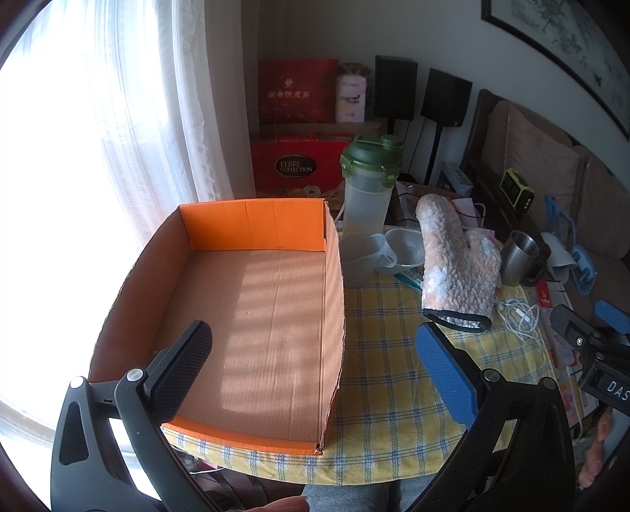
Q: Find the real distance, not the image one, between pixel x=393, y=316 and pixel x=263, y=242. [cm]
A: 22.9 cm
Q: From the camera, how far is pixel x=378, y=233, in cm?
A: 32.7 cm
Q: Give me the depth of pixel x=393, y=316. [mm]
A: 312 mm
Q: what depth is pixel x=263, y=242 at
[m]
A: 0.386 m
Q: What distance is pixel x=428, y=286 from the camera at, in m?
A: 0.266 m
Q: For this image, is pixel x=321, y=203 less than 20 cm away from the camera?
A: No
